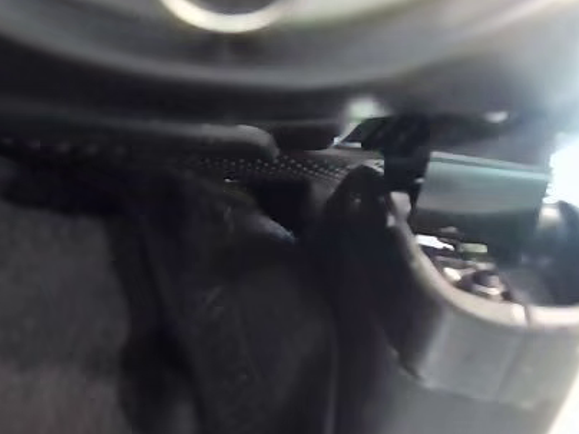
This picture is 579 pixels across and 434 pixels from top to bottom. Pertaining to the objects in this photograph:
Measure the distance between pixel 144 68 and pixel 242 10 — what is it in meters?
0.014

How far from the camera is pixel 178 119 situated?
0.204 feet

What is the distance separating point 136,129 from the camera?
0.209ft

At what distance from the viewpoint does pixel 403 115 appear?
0.057 metres

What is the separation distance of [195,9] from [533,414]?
0.160 feet

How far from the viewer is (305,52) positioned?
0.166ft

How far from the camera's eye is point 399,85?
0.055 metres

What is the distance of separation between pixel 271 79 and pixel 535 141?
2.9cm

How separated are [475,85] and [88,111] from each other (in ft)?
0.164

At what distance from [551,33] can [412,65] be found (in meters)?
0.013

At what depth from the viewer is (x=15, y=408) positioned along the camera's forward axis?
0.130 feet

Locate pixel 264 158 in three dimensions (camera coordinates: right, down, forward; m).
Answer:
(-0.004, -0.009, 0.069)

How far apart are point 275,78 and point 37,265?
1.50 inches

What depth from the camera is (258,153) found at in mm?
68

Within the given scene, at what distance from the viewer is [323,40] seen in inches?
1.92

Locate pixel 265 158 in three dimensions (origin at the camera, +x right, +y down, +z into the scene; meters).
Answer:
(-0.004, -0.009, 0.069)

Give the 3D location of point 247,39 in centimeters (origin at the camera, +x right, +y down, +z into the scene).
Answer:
(-0.5, -1.9, 4.9)

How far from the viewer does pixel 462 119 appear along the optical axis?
5.0 cm
